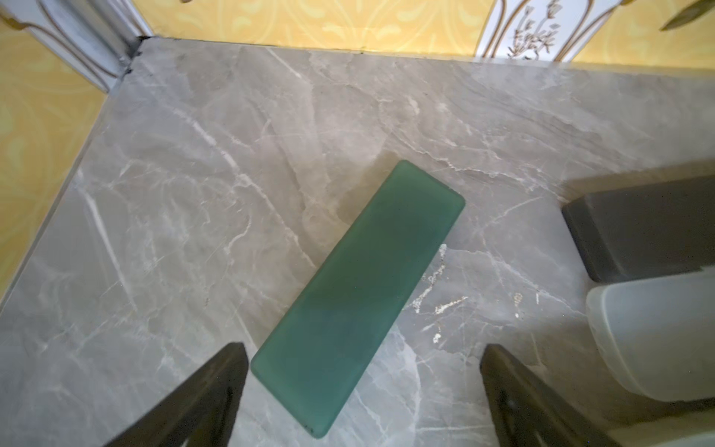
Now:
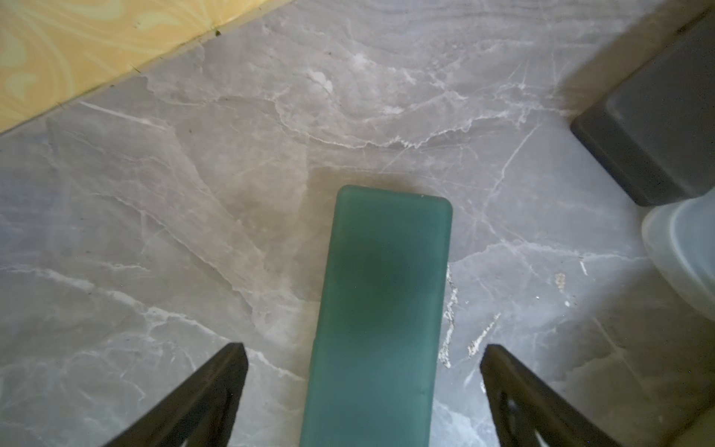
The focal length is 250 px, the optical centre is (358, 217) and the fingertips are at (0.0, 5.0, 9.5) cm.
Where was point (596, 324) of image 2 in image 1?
[532, 339]
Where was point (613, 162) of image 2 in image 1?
[580, 239]
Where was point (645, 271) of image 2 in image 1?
[580, 322]
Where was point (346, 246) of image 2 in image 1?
[386, 196]
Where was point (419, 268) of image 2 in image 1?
[424, 233]
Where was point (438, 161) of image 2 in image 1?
[466, 184]
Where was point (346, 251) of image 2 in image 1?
[384, 199]
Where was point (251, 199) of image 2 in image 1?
[338, 147]
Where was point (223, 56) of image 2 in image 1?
[362, 65]
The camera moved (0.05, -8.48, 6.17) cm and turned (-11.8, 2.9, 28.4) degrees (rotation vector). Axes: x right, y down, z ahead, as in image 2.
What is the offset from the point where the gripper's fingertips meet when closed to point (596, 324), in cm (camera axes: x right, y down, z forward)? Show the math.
Same point in image 1: (532, 339)
Lens distortion: small
Without the rotation = (532, 339) rotated by (11.8, -2.9, -28.4) degrees = (530, 195)
Shift in y = 195 - 324 = -129 px
Pixels from centre = 195 - 217 = -22 px
Depth = (focal length × move down - pixels from centre × move ahead) / shift = (250 × (-8.48) - (-22) × 6.17) / (-129) = (-2120 - (-135.74)) / (-129) = -1984.26 / (-129) = 15.4 cm
Right of the camera ≈ 14.7 cm
Down from the camera ≈ 6.2 cm
Offset = (right, down, depth) - fingertips = (14.7, 6.2, 15.4) - (0.0, 5.0, 9.5) = (14.7, 1.2, 5.9) cm
Is that point where the fingertips would close? no
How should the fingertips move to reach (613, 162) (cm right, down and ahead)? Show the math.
Same point in image 1: (580, 239)
Lens distortion: small
Without the rotation = (580, 239) rotated by (11.8, -2.9, -28.4) degrees = (540, 83)
Shift in y = 83 - 162 = -79 px
Pixels from centre = 83 - 217 = -134 px
Depth = (focal length × move down - pixels from centre × move ahead) / shift = (250 × (-8.48) - (-134) × 6.17) / (-79) = (-2120 - (-826.78)) / (-79) = -1293.22 / (-79) = 16.4 cm
Right of the camera ≈ 16.7 cm
Down from the camera ≈ -3.3 cm
Offset = (right, down, depth) - fingertips = (16.7, -3.3, 16.4) - (0.0, 5.0, 9.5) = (16.7, -8.3, 6.9) cm
Is that point where the fingertips would close? no
